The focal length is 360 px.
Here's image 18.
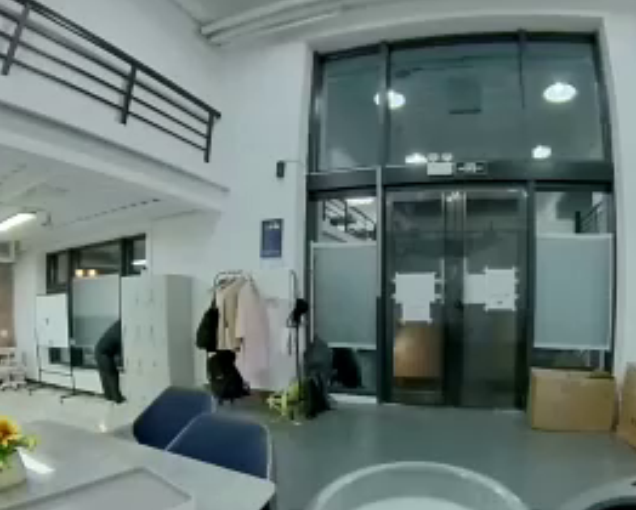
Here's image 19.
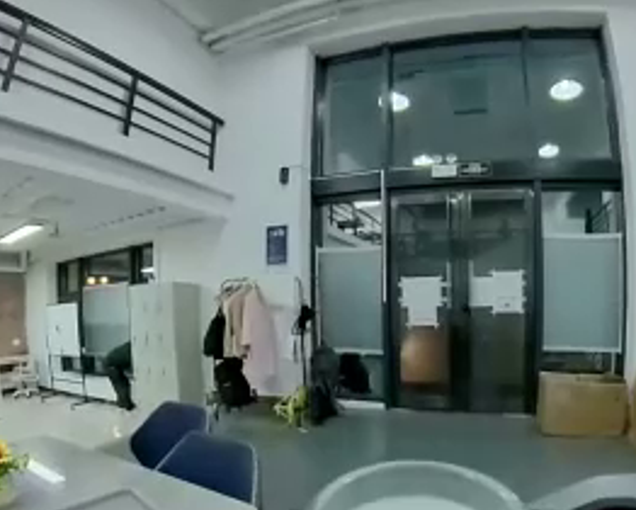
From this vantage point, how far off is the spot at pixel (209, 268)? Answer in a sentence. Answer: It's about 16.2 feet away.
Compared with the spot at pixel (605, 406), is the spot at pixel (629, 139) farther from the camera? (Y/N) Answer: Y
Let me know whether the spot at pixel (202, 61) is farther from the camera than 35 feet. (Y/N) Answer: N
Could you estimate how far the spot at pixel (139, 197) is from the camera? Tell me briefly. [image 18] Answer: Roughly 15.3 feet.
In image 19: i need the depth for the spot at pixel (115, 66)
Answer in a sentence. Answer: I'd estimate 12.1 feet.
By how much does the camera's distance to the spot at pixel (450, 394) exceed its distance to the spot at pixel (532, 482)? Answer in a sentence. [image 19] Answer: The spot at pixel (450, 394) is 5.6 feet farther back.
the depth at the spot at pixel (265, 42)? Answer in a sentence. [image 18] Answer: I'd say 16.5 feet.
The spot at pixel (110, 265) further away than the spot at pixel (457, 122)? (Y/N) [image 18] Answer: Y
